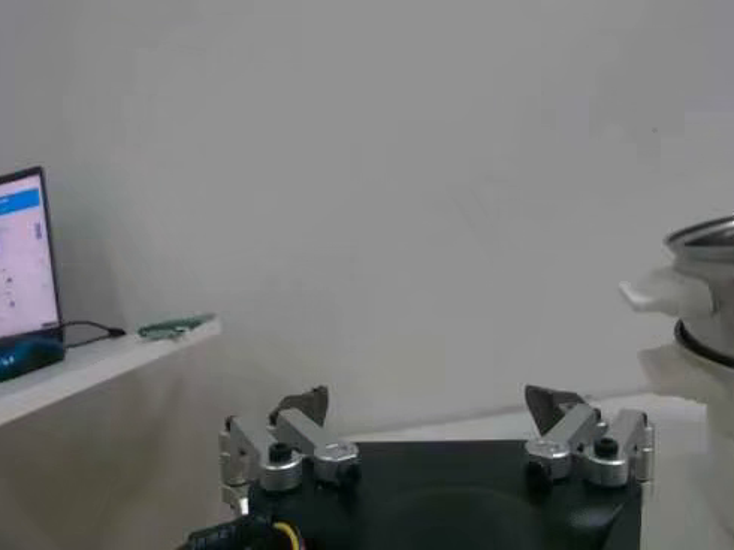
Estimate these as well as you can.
Could you figure out which of the surface at (229, 133) and the surface at (618, 171) is farther away?

surface at (229, 133)

Given the surface at (325, 304) and the surface at (604, 105), return the one farther from the camera.

surface at (325, 304)

The surface at (595, 111) — depth? Report lengths in m. Leave out the unit.

0.597

Could you estimate how far the surface at (476, 129) is from the camera? Report lengths in m. Leave out the unit.

0.639

If I'm looking through this camera, how far away is the surface at (553, 220)? Report lengths in m. Leave out the unit.

0.628

